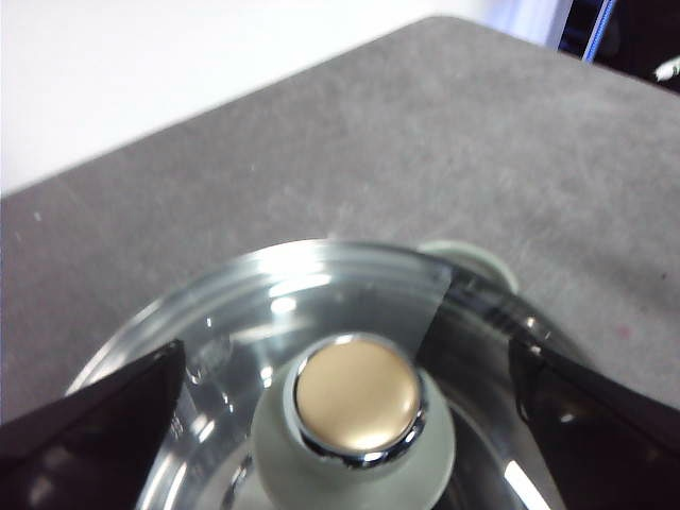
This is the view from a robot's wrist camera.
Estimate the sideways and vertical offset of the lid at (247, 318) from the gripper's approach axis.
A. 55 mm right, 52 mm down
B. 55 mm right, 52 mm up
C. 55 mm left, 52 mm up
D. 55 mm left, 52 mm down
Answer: D. 55 mm left, 52 mm down
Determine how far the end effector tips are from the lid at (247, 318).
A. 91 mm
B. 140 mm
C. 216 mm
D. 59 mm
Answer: B. 140 mm
